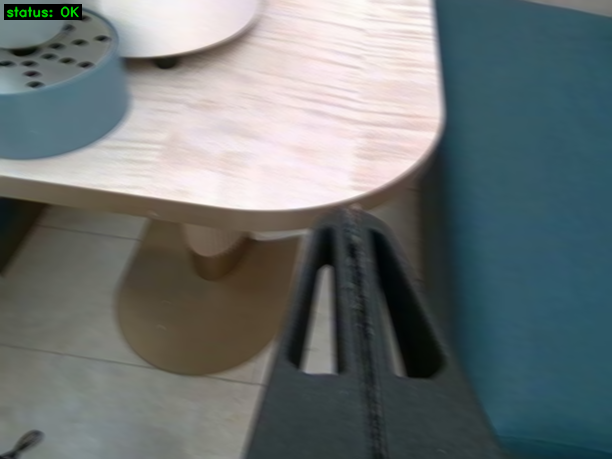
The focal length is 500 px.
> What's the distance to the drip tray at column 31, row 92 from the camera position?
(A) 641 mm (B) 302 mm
B
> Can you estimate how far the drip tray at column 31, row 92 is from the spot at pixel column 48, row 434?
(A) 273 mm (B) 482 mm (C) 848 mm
C
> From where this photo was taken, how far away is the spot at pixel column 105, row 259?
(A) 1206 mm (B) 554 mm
A
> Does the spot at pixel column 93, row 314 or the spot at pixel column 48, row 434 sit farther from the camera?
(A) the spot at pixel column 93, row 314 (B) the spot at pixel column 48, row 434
A
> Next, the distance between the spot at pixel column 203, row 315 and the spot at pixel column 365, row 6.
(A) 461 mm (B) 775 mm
B
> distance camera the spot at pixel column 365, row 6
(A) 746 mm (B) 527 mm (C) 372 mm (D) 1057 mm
B
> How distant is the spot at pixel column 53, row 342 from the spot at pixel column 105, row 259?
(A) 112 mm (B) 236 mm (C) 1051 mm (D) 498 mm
B
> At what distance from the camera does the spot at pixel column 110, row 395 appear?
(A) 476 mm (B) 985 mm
B
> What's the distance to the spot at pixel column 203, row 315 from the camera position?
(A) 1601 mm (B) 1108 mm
B
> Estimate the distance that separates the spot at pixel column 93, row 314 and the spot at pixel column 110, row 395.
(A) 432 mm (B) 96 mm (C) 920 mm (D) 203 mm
D
